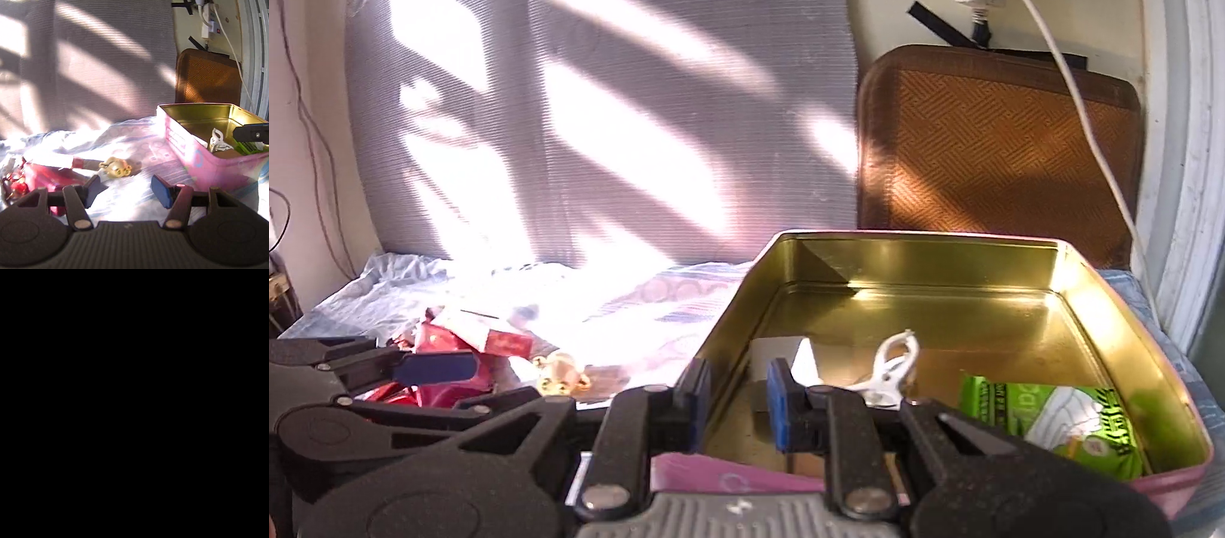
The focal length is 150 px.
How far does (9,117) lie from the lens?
1.154 ft

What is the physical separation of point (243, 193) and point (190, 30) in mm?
493

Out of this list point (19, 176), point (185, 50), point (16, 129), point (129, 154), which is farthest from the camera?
point (185, 50)

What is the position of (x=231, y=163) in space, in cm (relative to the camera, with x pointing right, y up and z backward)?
(13.5, -3.8, -18.2)

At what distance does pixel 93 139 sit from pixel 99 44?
259mm

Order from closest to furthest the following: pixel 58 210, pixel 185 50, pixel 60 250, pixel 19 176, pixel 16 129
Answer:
pixel 60 250 < pixel 58 210 < pixel 19 176 < pixel 16 129 < pixel 185 50

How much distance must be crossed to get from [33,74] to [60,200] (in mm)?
397

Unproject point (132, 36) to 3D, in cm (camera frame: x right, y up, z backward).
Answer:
(-0.2, 27.8, -37.2)

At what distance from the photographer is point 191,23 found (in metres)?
0.396

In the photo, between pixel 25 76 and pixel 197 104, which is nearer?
pixel 25 76

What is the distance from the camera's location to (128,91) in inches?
17.29

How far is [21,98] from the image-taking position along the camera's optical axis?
1.136 feet

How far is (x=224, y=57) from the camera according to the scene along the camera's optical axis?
1.539ft

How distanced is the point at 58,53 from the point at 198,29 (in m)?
0.452

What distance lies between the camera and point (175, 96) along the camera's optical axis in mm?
481

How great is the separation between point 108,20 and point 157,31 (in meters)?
0.149

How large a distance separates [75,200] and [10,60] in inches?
17.61

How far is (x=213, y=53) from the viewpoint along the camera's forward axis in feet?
1.485

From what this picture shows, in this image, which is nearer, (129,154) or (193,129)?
(129,154)

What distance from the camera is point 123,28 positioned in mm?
355

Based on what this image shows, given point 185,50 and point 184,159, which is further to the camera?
point 185,50

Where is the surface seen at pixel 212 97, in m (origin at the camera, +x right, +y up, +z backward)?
(0.289, 0.138, -0.510)

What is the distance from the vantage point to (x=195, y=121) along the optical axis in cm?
48.7
